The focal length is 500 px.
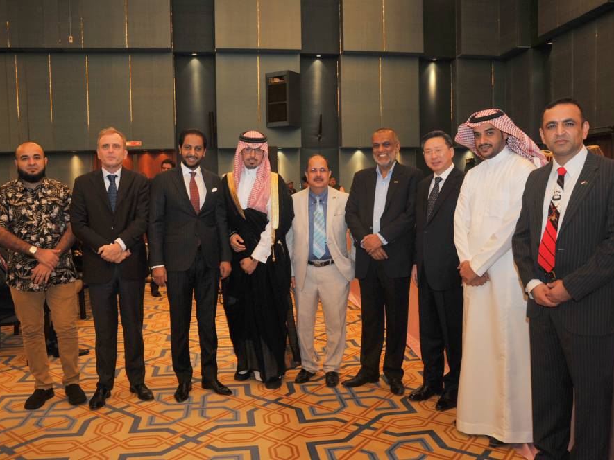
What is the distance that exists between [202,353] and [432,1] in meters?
12.2

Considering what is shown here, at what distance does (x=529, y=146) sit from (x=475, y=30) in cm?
1142

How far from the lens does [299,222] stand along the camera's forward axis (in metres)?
3.58

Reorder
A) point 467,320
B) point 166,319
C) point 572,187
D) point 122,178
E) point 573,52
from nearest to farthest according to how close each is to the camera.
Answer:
point 572,187, point 467,320, point 122,178, point 166,319, point 573,52

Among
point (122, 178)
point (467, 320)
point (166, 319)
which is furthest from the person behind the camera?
point (166, 319)

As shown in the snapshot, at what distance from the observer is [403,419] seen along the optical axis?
295cm

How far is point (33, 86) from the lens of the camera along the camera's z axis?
1134 centimetres

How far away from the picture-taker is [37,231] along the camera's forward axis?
125 inches

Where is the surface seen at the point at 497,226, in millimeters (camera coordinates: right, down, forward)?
(998, -20, 2621)

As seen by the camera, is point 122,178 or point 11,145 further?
point 11,145

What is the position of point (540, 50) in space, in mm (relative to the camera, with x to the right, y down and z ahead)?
(5740, -4421, 12263)

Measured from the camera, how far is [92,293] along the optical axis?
126 inches

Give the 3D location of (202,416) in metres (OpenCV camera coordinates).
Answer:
(-0.64, 1.14, 3.04)

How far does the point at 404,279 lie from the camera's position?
3.39 meters

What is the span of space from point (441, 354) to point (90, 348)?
315cm

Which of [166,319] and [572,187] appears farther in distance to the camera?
[166,319]

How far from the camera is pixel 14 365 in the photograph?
4141 mm

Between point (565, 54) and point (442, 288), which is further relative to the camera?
point (565, 54)

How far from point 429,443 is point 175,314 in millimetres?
1760

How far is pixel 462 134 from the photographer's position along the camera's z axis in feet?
9.74

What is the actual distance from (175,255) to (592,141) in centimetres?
1071

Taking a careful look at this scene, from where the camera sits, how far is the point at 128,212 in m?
3.22

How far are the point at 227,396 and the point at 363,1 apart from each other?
1102cm
